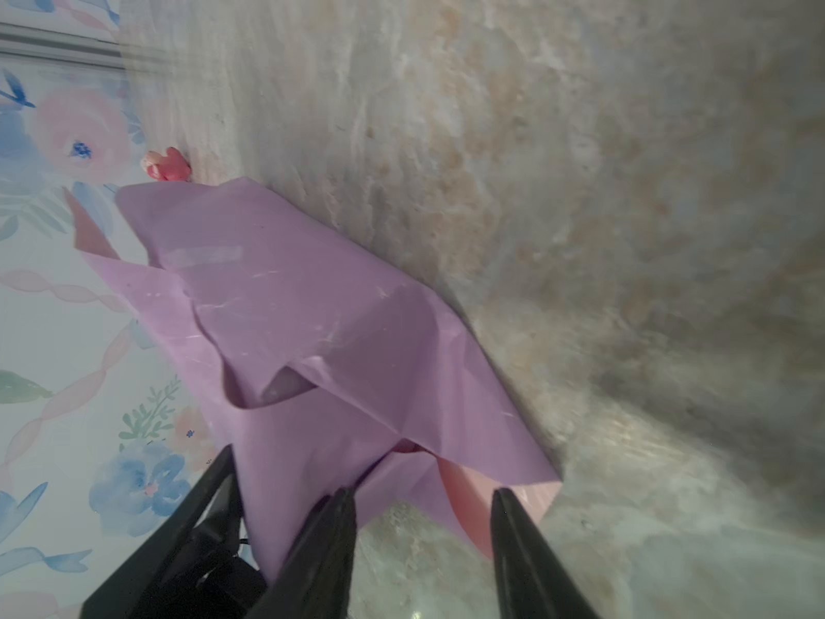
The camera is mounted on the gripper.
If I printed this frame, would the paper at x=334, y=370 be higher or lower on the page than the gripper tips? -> higher
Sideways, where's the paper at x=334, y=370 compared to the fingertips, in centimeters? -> left 2.7 cm
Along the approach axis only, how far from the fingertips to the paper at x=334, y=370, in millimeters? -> 27 mm
